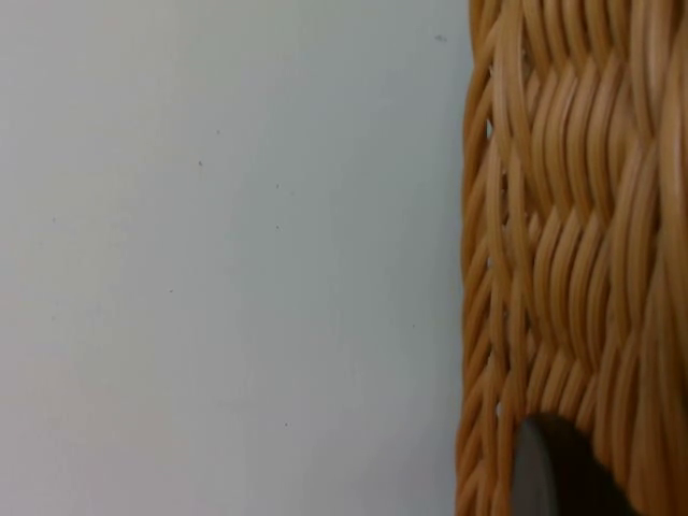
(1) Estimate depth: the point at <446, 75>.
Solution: 29.2 centimeters
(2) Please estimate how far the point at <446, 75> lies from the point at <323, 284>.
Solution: 11.0 centimeters
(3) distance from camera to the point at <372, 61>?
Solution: 27.2 centimeters
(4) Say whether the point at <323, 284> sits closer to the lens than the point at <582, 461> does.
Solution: nope
